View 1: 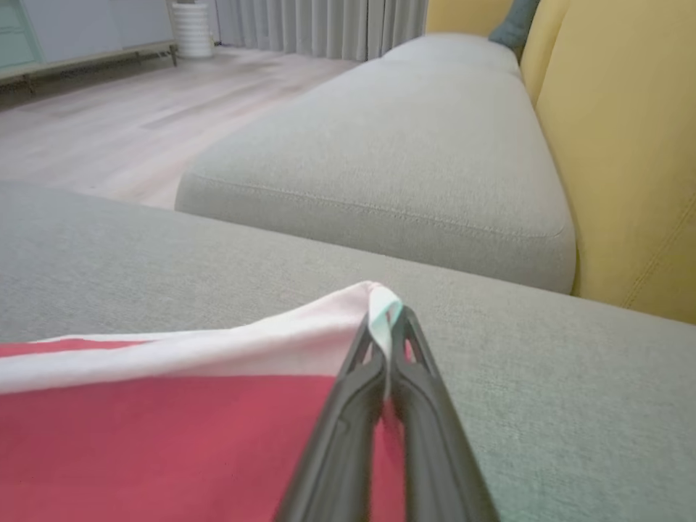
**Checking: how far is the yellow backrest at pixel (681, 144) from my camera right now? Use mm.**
Around 292 mm.

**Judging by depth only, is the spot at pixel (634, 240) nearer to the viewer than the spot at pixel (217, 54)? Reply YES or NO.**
YES.

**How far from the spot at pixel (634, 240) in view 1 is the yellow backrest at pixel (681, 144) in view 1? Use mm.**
Around 99 mm.

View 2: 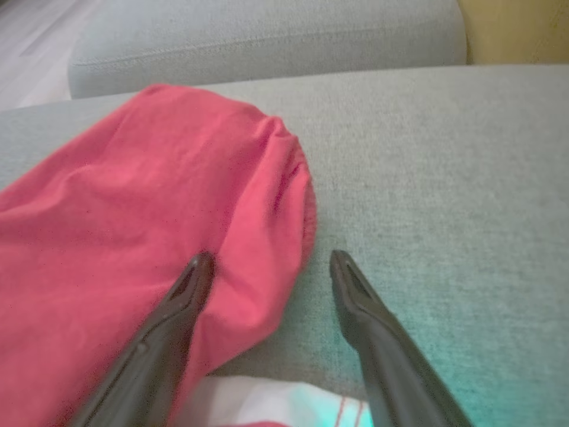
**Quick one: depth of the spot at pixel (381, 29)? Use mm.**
Around 354 mm.

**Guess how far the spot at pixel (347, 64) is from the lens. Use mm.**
Around 365 mm.

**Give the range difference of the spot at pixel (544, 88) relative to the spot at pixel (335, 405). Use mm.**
Around 113 mm.

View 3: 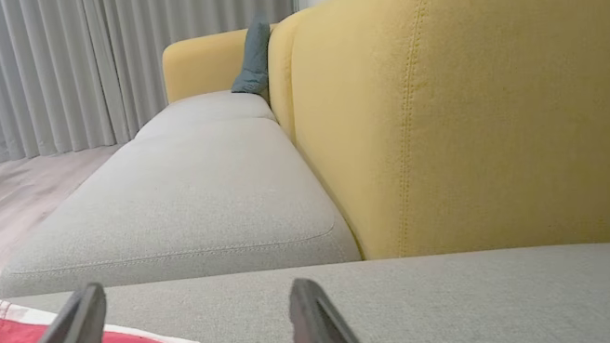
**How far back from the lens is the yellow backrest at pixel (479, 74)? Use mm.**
Around 560 mm.

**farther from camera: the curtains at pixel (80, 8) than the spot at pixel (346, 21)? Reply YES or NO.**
YES.

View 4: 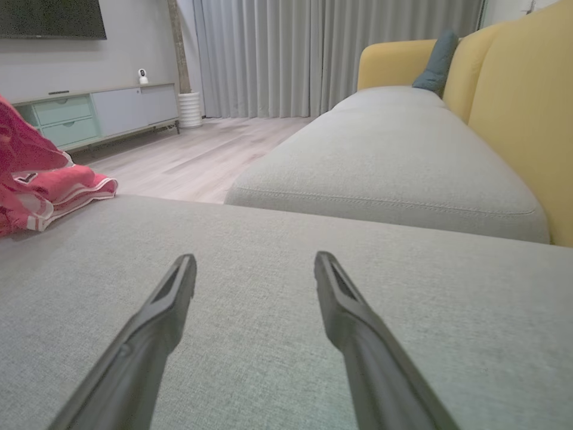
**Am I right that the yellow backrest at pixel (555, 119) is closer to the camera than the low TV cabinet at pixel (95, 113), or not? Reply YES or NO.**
YES.

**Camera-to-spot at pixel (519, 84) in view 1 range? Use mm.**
Around 1107 mm.

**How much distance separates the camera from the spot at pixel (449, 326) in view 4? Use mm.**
Around 190 mm.

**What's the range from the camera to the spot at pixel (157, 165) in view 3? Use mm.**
Around 1020 mm.

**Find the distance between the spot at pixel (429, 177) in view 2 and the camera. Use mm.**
Around 147 mm.

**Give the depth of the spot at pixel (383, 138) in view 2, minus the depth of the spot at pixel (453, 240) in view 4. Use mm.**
-134 mm.

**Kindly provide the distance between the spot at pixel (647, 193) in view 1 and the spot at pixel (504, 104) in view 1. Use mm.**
Around 565 mm.

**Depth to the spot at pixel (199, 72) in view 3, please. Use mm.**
Around 2824 mm.

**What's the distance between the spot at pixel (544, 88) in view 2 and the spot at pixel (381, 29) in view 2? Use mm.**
Around 214 mm.

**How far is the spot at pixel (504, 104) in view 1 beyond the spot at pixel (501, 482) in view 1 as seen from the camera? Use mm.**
Around 675 mm.

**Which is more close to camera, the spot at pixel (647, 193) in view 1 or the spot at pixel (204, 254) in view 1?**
The spot at pixel (204, 254) in view 1.

